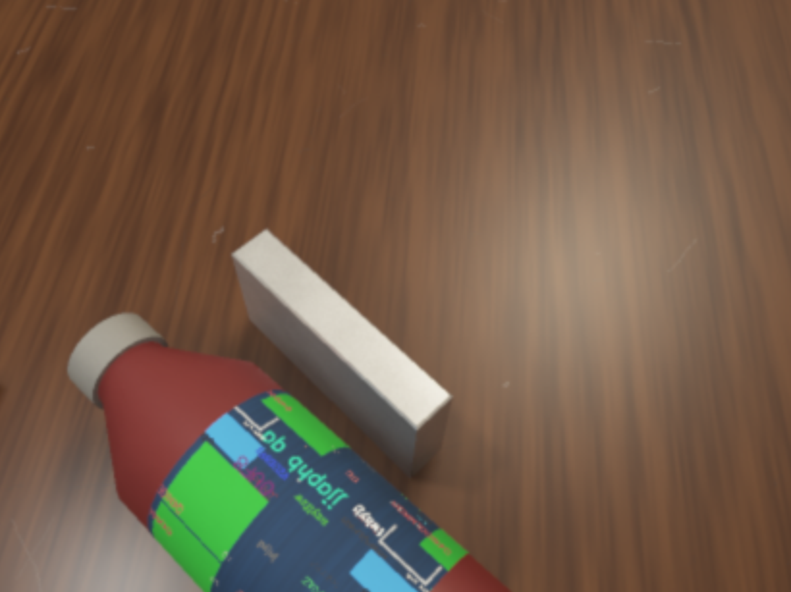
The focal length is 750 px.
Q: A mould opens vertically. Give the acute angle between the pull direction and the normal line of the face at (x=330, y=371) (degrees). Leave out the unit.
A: 90
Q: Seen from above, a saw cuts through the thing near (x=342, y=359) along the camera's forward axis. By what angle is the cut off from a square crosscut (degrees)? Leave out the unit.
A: 45
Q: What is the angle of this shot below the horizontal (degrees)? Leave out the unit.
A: 58
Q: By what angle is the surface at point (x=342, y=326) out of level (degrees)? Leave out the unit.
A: 0
